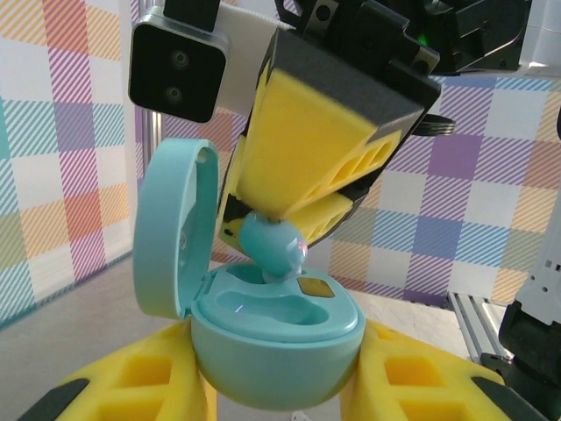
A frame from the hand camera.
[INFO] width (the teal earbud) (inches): 0.8
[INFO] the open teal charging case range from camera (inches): 2.4
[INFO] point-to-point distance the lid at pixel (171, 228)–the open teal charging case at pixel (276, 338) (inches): 1.1
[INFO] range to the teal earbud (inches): 3.6
